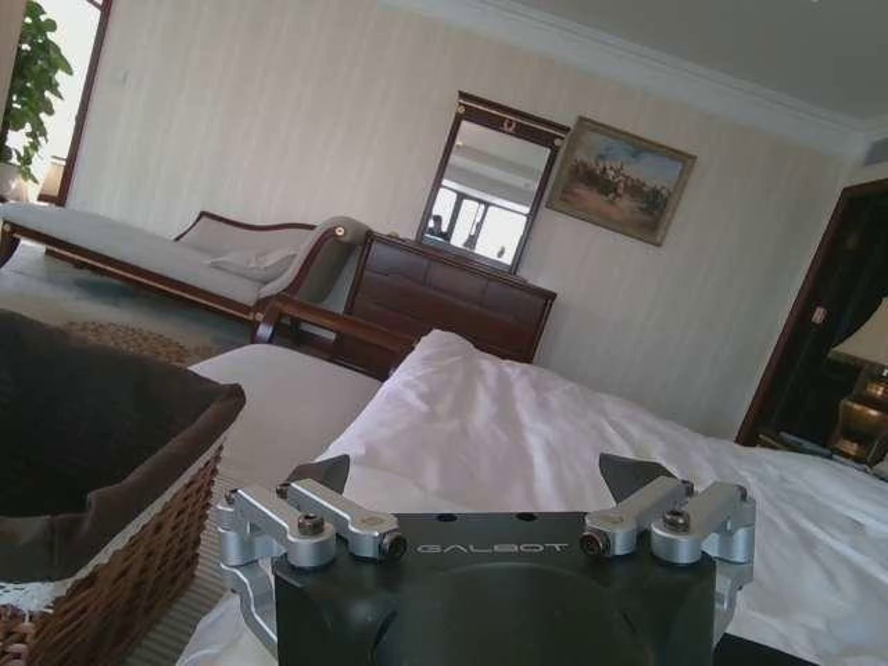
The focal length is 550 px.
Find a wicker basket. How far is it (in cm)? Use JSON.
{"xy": [108, 609], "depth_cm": 38.5}
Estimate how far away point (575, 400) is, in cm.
137.0
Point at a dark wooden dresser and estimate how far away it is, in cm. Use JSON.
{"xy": [411, 287], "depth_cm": 313.6}
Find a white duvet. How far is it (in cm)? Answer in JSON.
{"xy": [469, 430], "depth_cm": 81.3}
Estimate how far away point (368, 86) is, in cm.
346.1
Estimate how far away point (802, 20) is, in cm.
260.2
